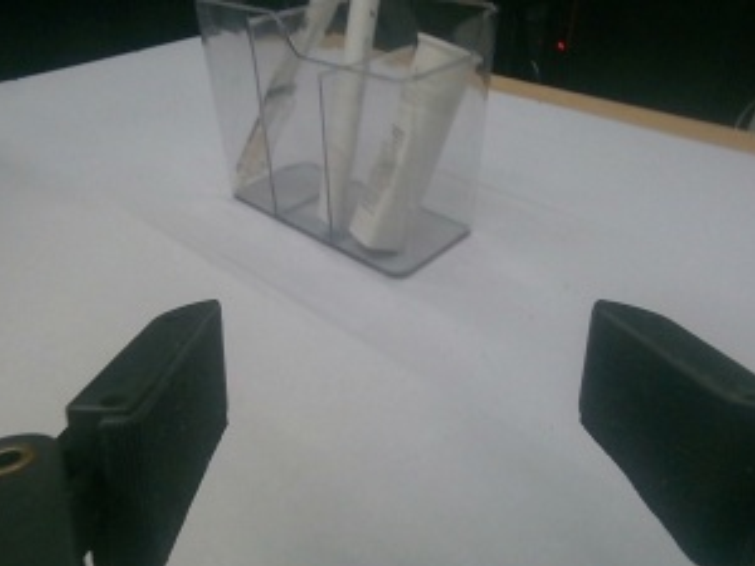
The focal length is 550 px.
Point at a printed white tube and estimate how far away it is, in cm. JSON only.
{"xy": [431, 96], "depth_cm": 20.0}
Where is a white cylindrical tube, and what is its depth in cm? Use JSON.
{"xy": [346, 106], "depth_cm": 21.3}
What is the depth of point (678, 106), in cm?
157.9
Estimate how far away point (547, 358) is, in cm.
20.2
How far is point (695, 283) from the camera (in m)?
0.235
